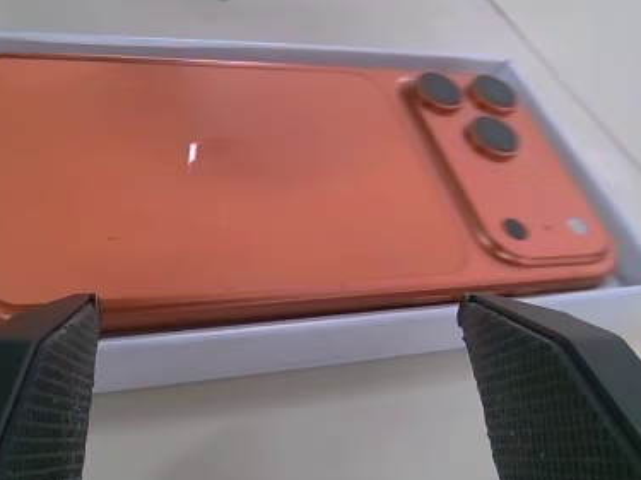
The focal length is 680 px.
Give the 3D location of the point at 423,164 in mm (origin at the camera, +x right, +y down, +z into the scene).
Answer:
(28, -20, 193)

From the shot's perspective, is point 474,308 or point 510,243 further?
point 510,243

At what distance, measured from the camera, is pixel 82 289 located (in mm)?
126

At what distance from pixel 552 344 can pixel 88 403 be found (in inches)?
2.37

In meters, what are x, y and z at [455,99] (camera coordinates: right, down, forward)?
(0.039, -0.041, 0.210)

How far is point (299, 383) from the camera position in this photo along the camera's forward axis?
0.504ft

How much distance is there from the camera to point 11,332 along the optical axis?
7.4 cm

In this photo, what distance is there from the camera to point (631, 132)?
0.908ft

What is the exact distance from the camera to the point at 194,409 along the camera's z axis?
0.458 ft

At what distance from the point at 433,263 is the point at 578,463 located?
0.095 meters

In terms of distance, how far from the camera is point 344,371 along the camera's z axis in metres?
0.161

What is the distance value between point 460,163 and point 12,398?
15.5 centimetres

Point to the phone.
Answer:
[197, 187]

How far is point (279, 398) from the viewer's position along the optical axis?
14.9cm

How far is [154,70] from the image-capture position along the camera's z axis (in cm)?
17.6

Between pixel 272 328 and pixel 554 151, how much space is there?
0.123 meters

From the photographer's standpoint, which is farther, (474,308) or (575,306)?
(575,306)

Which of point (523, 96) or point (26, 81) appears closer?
point (26, 81)
